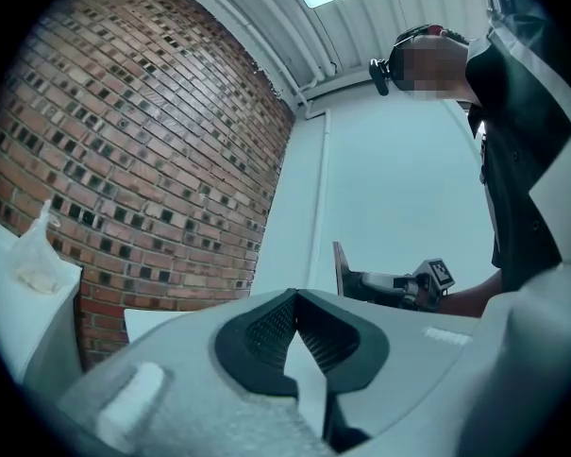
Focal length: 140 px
What's the depth to pixel column 368, row 127?
(A) 133.4 cm (B) 73.8 cm (C) 40.8 cm
Answer: B
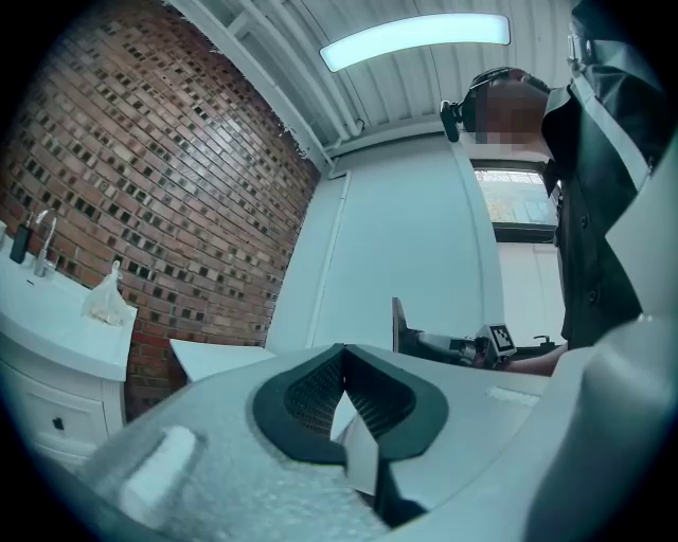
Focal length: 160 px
What's the depth to pixel column 479, row 267?
(A) 96.7 cm (B) 64.5 cm
Answer: B
